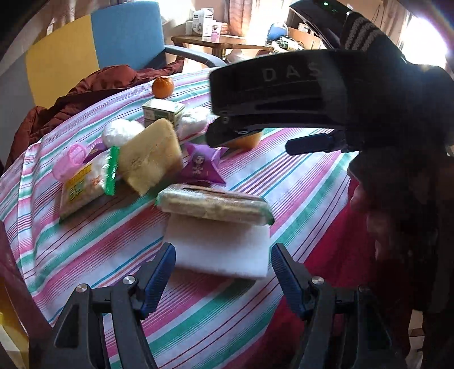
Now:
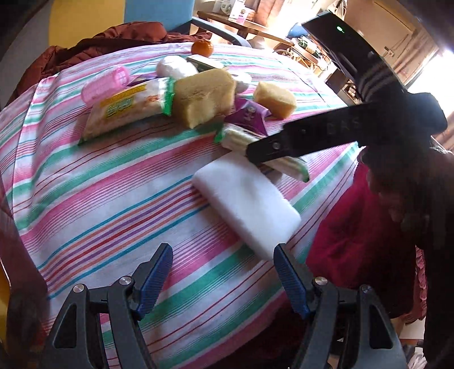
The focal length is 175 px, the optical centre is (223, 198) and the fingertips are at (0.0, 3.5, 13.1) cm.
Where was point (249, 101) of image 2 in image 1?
[197, 149]
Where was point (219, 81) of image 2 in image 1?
[155, 140]
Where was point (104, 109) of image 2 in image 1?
[68, 192]
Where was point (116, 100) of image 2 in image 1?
[74, 182]
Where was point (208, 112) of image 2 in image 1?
[154, 174]
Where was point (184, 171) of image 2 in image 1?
[137, 245]
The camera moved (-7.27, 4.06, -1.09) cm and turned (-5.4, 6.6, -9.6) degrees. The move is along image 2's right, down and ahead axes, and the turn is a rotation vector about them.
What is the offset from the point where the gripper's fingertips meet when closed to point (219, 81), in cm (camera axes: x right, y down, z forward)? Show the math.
Match in image 1: (155, 140)
Lens distortion: noticeable, but triangulation still works here
With the camera's turn undone = (155, 140) rotated by (5.4, -6.6, 9.6) degrees = (141, 104)
Disparity in x = 141 - 219 = -78 px
Pixels from centre = 141 - 223 = -82 px
Depth = (focal length * move right - pixels from centre * move ahead) / disparity = (175 * (-7.27) - (-82) * (-1.09)) / (-78) = (-1272.25 - 89.38) / (-78) = -1361.63 / (-78) = 17.5 cm
Right of the camera: about -0.4 cm
Down from the camera: about -14.0 cm
Offset = (right, down, depth) - fingertips = (-0.4, -14.0, 17.5) - (0.0, 3.5, 13.1) = (-0.4, -17.5, 4.4) cm
Between the fingers? no
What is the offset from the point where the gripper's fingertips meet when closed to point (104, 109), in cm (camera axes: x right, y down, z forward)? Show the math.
Match in image 1: (68, 192)
Lens distortion: too large to triangulate
Depth by eye: about 13.5 cm
Right of the camera: about -12.5 cm
Down from the camera: about -9.4 cm
Offset = (right, down, depth) - fingertips = (-12.5, -9.4, 13.5) - (0.0, 3.5, 13.1) = (-12.5, -12.9, 0.4) cm
Between the fingers? no
